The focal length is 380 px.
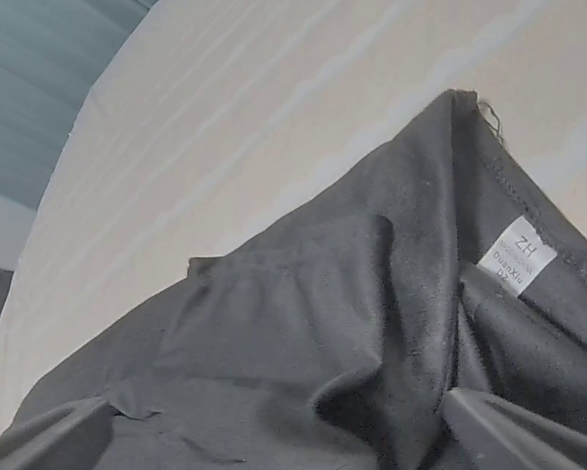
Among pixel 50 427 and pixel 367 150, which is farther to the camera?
pixel 367 150

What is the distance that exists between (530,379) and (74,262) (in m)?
0.579

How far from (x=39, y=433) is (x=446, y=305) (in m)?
0.120

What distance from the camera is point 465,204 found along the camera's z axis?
0.470ft

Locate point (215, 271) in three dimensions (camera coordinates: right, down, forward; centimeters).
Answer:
(-4.7, 2.3, 23.2)

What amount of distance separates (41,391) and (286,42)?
468 millimetres

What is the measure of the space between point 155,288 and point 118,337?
56mm

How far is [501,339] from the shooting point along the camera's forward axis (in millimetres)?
112

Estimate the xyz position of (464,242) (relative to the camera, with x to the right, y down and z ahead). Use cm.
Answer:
(6.4, 0.3, 13.9)

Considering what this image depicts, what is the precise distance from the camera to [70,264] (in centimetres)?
53.5

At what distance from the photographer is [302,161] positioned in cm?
23.3

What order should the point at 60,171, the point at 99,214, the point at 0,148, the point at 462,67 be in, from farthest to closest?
1. the point at 0,148
2. the point at 60,171
3. the point at 99,214
4. the point at 462,67

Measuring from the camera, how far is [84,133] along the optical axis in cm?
97.6

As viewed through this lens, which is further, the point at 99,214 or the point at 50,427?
the point at 99,214

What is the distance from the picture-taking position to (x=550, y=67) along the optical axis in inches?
5.45

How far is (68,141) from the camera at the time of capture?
1.174 meters

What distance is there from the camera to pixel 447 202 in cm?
13.6

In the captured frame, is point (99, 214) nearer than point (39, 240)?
Yes

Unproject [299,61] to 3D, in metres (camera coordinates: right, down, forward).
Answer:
(0.006, -0.134, 0.281)

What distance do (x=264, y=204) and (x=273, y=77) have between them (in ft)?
0.410

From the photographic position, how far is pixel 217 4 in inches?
21.05

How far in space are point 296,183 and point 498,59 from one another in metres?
0.128

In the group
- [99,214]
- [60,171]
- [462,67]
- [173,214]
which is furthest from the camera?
[60,171]
